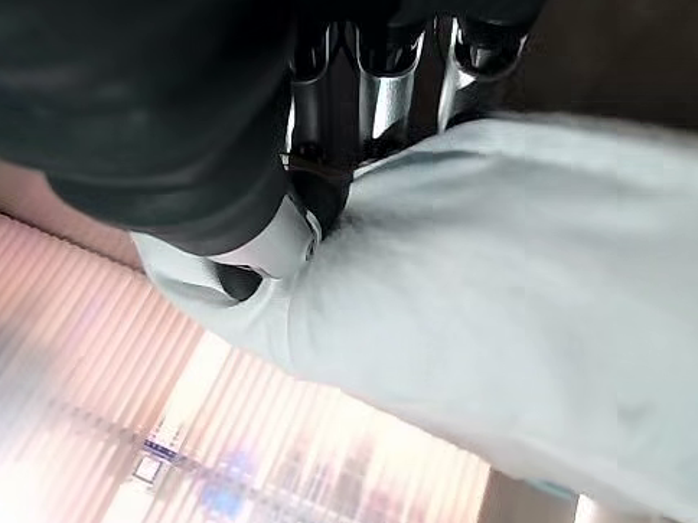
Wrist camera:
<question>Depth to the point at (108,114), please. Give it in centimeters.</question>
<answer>about 11.1 cm</answer>
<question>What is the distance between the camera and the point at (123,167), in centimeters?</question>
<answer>about 12.3 cm</answer>
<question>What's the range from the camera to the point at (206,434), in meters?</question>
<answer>about 1.752 m</answer>
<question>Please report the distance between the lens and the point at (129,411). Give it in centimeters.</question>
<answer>about 174.3 cm</answer>
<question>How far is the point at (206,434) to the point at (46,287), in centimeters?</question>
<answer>about 94.0 cm</answer>
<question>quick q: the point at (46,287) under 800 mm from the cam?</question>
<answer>no</answer>
